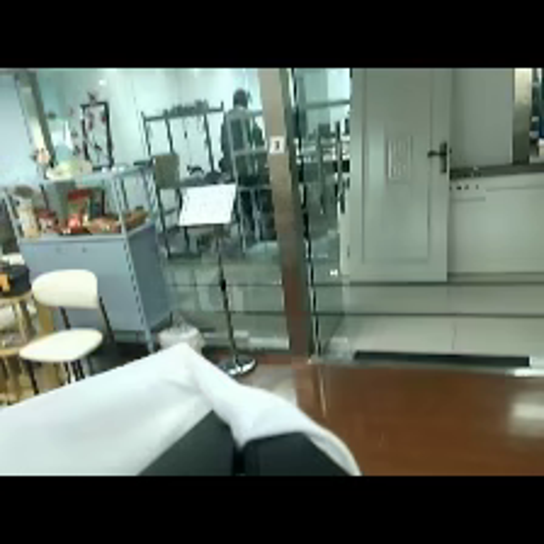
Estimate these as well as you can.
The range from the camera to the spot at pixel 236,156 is 383.7 centimeters.
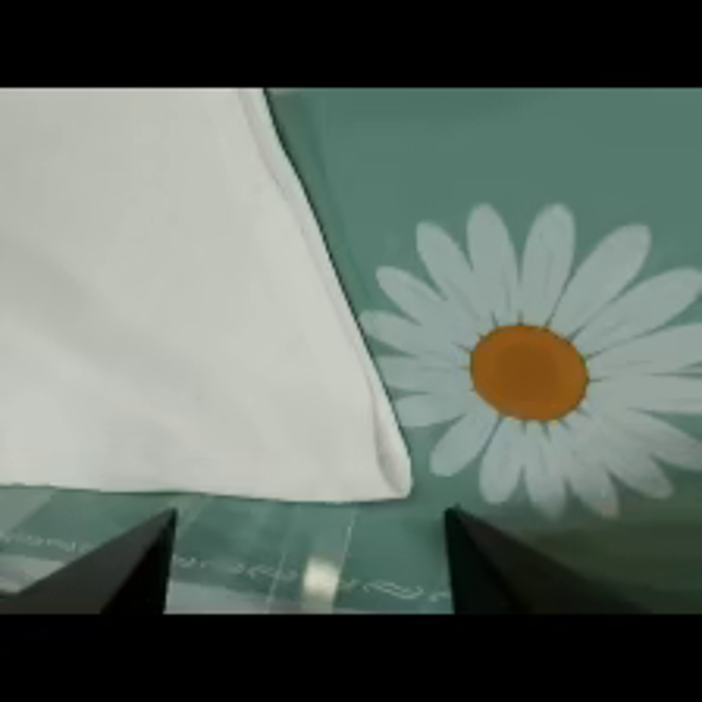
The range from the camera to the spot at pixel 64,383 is 36.7 centimeters.
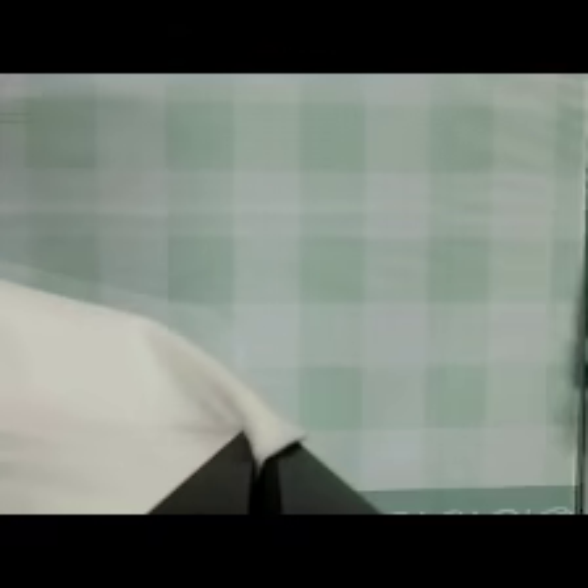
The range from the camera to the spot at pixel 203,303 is 36.7 centimeters.
